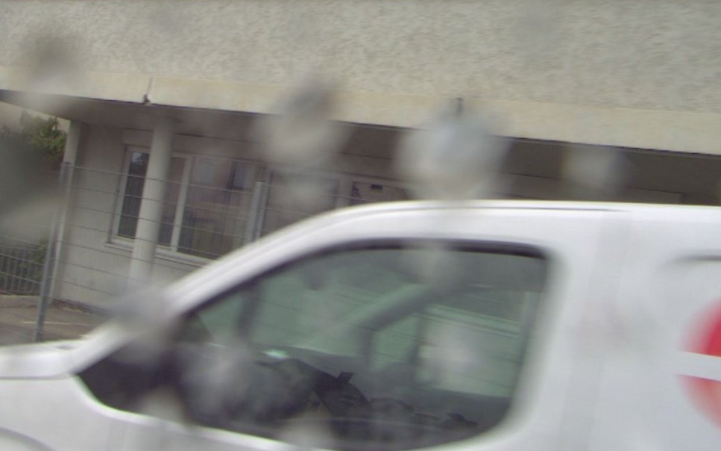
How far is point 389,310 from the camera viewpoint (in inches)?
69.6

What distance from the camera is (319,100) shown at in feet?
26.5

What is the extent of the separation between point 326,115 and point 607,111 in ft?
8.97

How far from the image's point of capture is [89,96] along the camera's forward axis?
366 inches

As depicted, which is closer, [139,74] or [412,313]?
[412,313]

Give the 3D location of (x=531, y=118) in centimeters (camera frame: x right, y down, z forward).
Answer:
(156, -95, 725)

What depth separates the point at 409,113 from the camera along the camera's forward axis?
25.3 ft

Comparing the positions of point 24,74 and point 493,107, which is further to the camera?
point 24,74

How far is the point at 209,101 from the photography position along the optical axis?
28.3 feet

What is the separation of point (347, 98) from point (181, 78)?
8.40 ft

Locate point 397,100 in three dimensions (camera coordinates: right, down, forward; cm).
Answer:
(35, -123, 776)

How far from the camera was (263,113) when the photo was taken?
27.3ft

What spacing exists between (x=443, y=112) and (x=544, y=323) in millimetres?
5935

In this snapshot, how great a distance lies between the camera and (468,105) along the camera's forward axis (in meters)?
7.47

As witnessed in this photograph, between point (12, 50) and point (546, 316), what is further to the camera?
point (12, 50)

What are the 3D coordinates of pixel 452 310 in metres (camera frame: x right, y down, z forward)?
(0.21, 0.19, 1.76)

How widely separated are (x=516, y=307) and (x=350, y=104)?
21.1 ft

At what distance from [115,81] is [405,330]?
329 inches

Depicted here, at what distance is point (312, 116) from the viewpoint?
8.07 m

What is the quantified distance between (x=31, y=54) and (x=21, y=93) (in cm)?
79

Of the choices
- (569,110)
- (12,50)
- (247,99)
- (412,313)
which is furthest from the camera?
(12,50)

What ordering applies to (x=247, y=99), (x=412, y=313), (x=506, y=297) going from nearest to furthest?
(x=506, y=297) → (x=412, y=313) → (x=247, y=99)

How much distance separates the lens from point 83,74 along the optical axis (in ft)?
30.9
